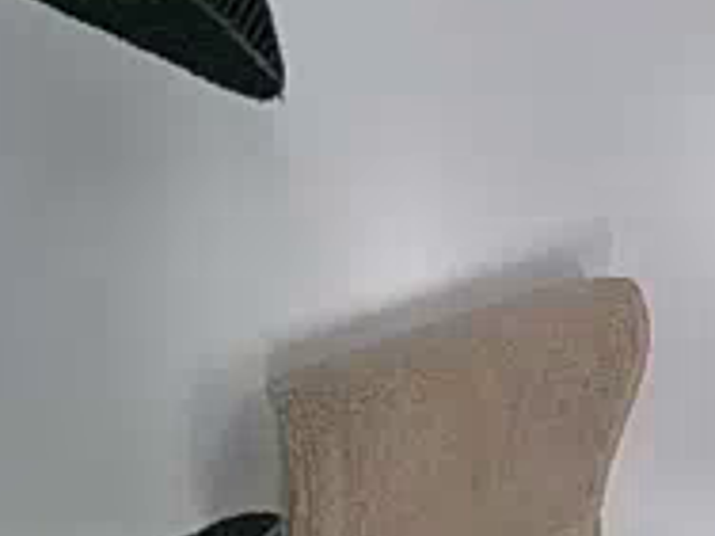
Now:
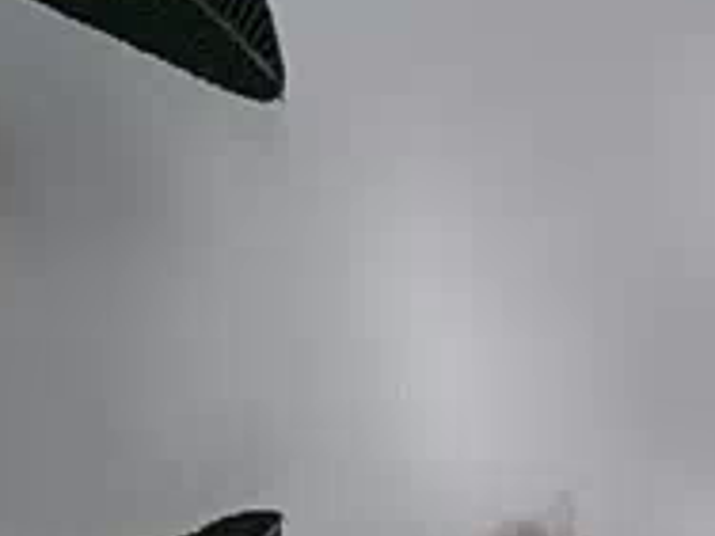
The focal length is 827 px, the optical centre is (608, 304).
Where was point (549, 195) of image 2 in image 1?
[517, 192]
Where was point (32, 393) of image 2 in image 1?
[18, 369]
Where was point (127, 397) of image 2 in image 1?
[108, 375]
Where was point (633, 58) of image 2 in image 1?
[598, 63]
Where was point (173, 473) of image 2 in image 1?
[152, 450]
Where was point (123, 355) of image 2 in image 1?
[105, 335]
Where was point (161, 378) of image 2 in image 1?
[141, 358]
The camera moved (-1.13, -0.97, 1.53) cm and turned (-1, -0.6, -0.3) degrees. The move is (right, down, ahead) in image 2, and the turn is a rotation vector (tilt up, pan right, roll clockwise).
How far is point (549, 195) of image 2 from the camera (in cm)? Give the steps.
Same point in image 1: (517, 192)
Lens distortion: small
With the camera's turn undone = (517, 192) rotated by (1, 0.6, 0.3) degrees = (526, 177)
Shift in x = 526 − 549 = -23 px
Pixels from centre = 526 − 608 = -82 px
Depth = (focal length × move right − pixels from centre × move ahead) / shift = (827 × (-1.13) − (-82) × 1.53) / (-23) = (-934.51 − (-125.46)) / (-23) = -809.05 / (-23) = 35.2 cm
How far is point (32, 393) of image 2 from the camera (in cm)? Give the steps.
Same point in image 1: (18, 369)
Lens distortion: too large to triangulate
Estimated depth ≈ 21.3 cm
